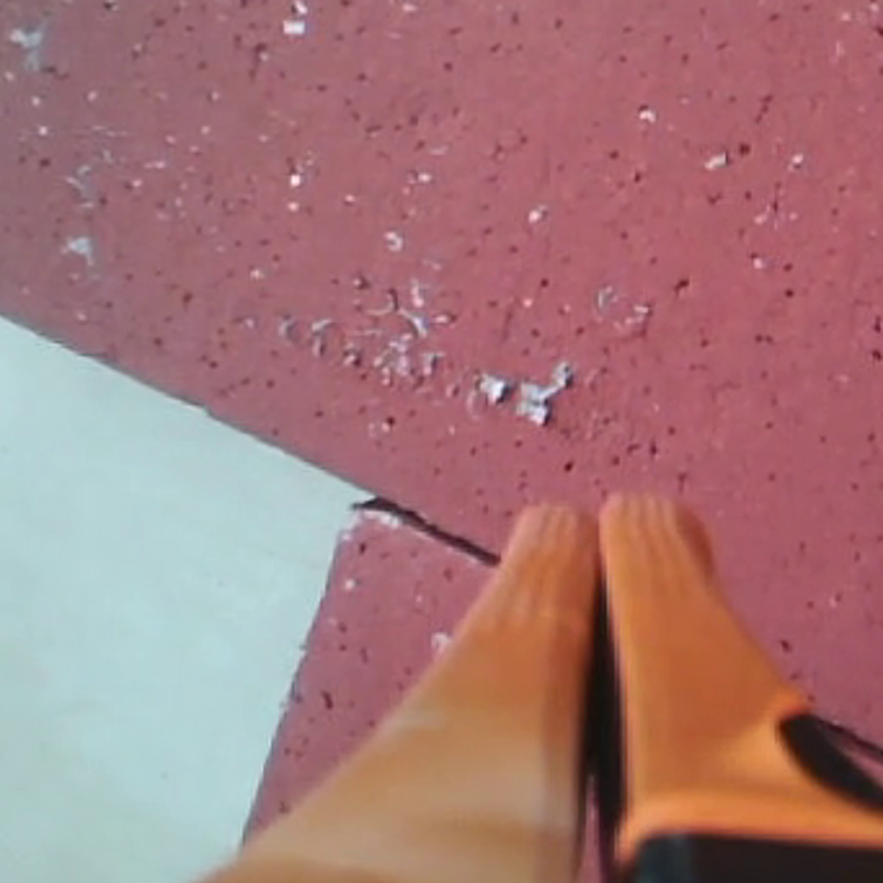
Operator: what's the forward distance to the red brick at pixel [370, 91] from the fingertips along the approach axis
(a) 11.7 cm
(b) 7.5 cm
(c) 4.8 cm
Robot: a
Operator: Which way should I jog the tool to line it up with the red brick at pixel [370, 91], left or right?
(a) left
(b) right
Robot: a
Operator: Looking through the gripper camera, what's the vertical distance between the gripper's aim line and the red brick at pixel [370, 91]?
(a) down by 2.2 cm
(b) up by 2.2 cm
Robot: b
